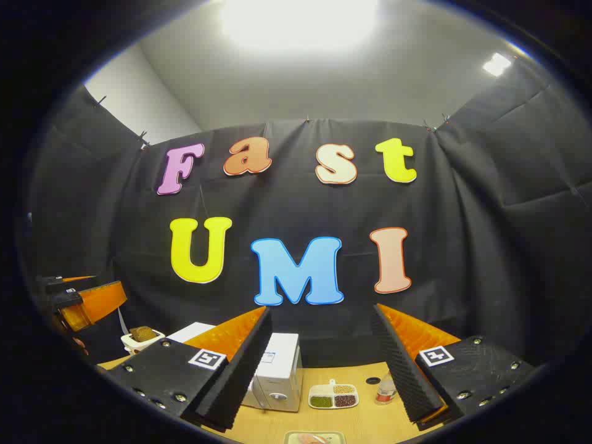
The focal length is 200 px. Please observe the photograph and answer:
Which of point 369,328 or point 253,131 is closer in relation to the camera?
point 369,328

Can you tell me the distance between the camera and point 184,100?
5.709 feet

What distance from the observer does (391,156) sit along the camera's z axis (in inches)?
30.33

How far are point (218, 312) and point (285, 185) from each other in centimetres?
65.5

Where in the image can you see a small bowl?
(139, 338)

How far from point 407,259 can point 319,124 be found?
812mm

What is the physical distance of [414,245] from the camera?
2.201ft

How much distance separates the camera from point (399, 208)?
71.4 centimetres

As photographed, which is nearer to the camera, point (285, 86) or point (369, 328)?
point (369, 328)

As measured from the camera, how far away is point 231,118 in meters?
2.231

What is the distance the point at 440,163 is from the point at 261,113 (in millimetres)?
2297

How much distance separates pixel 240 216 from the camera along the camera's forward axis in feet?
2.517

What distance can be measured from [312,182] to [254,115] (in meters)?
2.133

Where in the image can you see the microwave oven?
(278,376)

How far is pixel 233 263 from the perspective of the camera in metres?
0.727

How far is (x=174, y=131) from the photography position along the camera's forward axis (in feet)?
6.281

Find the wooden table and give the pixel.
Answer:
(355, 425)

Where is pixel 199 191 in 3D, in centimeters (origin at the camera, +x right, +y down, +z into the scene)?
(-44.0, -15.6, 80.8)

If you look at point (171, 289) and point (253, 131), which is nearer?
point (171, 289)

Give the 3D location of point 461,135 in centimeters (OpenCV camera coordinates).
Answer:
(76.4, -48.1, 59.7)
